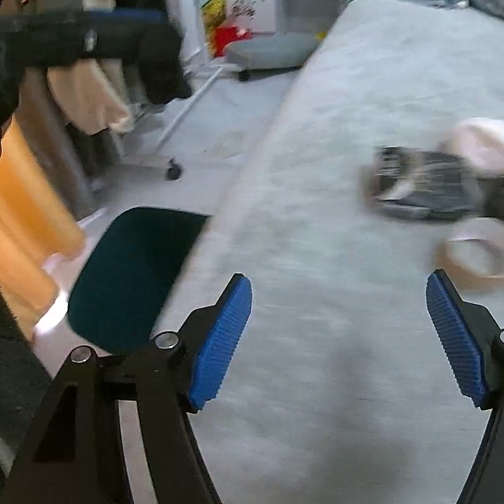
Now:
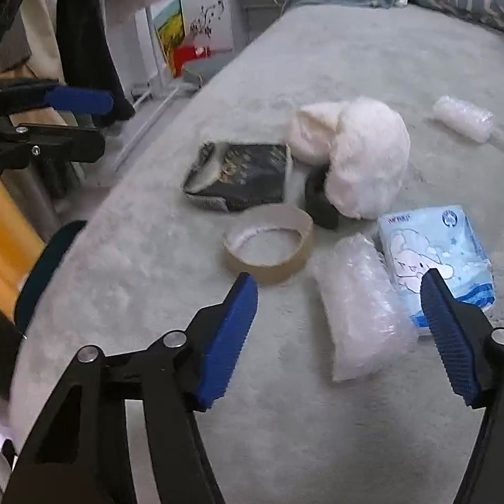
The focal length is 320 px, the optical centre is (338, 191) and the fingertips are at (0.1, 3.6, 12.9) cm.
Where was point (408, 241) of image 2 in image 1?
out of view
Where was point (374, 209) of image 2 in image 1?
out of view
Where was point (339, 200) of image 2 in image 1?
out of view
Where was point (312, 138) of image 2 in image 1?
[485, 152]
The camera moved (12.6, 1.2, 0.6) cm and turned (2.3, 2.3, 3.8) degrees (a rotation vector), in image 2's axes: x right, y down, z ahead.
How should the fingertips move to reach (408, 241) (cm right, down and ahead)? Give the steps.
In image 1: out of view, so can't triangulate
Depth by eye ~ 17.3 cm
Right of the camera = (x - centre x) * depth / focal length = (408 - 338) * 17.3 / 320 = 3.8 cm
Down from the camera = (y - centre y) * depth / focal length = (241 - 191) * 17.3 / 320 = 2.7 cm
Offset = (right, down, depth) - fingertips = (3.8, 2.7, 17.3) - (0.1, 3.6, 12.9) = (3.7, -0.9, 4.4) cm
Is that point where the fingertips would close? no
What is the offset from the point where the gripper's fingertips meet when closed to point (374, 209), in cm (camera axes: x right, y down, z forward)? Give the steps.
In image 1: out of view, so can't triangulate
Depth by eye ~ 19.1 cm
Right of the camera = (x - centre x) * depth / focal length = (374 - 338) * 19.1 / 320 = 2.1 cm
Down from the camera = (y - centre y) * depth / focal length = (209 - 191) * 19.1 / 320 = 1.1 cm
Offset = (right, down, depth) - fingertips = (2.1, 1.1, 19.1) - (0.1, 3.6, 12.9) = (2.0, -2.5, 6.2) cm
Is that point where the fingertips would close? no
